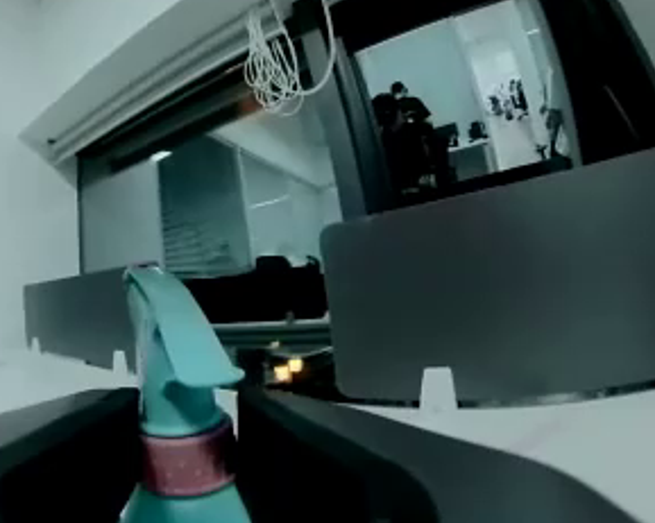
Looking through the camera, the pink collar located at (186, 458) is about 83 mm away.
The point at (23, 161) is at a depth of 1107 mm.
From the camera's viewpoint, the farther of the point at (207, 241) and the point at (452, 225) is the point at (207, 241).
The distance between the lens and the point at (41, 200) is 1197 mm.
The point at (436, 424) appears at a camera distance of 401 mm.
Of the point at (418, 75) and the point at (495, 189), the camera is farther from the point at (418, 75).
